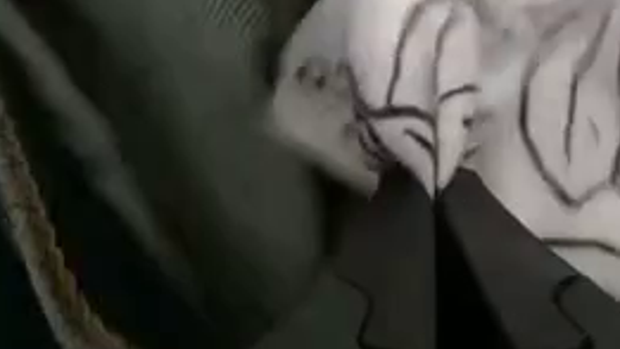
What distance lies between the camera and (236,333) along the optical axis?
0.133m

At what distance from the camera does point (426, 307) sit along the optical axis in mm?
71

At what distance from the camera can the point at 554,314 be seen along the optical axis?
67 millimetres

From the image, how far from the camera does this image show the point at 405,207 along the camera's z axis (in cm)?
9.3

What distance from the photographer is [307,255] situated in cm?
12.7

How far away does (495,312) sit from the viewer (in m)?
0.071
